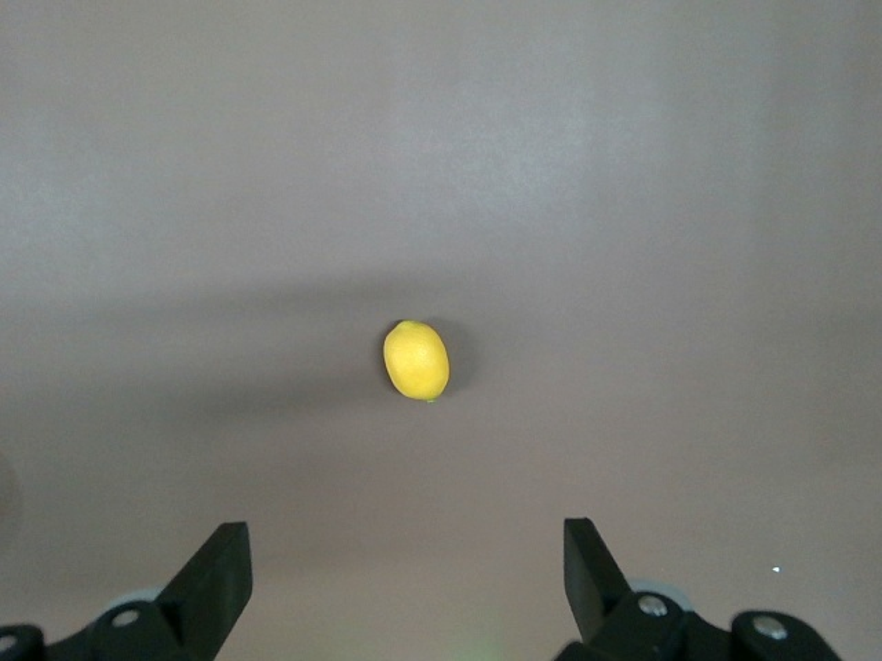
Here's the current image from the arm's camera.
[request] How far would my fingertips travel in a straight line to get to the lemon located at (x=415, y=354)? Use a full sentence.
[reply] The lemon located at (x=415, y=354) lies roughly 14.2 inches from the fingertips.
